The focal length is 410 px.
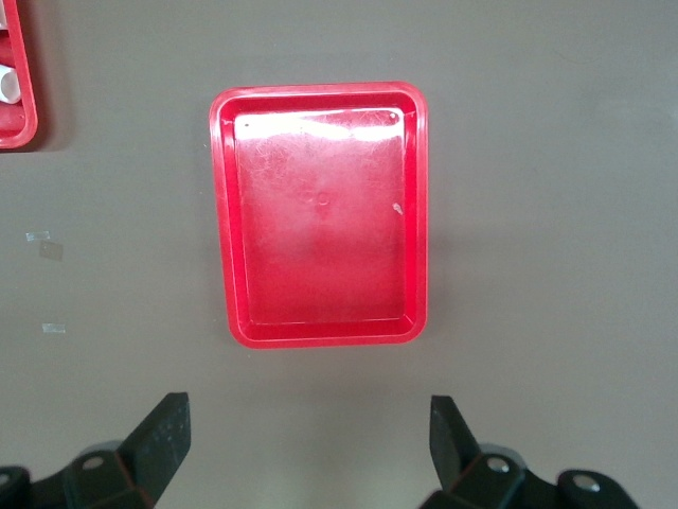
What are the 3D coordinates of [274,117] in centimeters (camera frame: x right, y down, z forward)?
(-8.4, -17.6, 51.8)

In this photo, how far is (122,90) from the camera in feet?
1.677

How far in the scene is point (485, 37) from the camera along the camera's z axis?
0.502 meters

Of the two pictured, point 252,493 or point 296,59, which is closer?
point 296,59

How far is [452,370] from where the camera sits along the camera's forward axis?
59.2cm

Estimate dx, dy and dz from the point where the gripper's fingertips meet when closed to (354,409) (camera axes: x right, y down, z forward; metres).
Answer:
(0.030, 0.167, 0.440)

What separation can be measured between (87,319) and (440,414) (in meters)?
0.588

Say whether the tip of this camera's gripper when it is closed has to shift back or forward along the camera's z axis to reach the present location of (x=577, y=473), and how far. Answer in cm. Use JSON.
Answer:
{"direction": "back", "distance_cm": 6.5}

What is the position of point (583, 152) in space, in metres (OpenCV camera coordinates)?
(0.316, -0.136, 0.531)

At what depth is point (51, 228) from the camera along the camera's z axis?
54.6cm

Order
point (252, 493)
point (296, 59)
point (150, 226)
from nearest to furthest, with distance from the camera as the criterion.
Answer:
point (296, 59) < point (150, 226) < point (252, 493)

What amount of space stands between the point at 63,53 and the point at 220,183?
0.253m

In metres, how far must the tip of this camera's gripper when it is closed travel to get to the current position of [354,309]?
0.408

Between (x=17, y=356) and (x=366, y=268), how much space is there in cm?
51.4

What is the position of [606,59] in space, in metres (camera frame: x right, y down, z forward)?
(0.332, -0.246, 0.508)

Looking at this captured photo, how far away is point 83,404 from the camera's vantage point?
598 mm

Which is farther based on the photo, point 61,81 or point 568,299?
point 568,299

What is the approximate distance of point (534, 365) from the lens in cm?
59.2

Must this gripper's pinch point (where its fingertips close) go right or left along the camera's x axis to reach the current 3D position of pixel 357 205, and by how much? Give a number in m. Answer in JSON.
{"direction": "right", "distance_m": 0.032}

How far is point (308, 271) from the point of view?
1.836 ft

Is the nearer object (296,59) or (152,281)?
(296,59)

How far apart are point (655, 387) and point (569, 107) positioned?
42.9 centimetres

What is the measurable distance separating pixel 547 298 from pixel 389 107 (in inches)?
13.39

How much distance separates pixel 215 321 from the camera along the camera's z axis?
0.575 metres

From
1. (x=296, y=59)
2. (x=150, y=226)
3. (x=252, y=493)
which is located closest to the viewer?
(x=296, y=59)

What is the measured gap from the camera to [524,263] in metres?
0.561

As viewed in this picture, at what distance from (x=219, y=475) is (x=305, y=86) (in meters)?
0.575
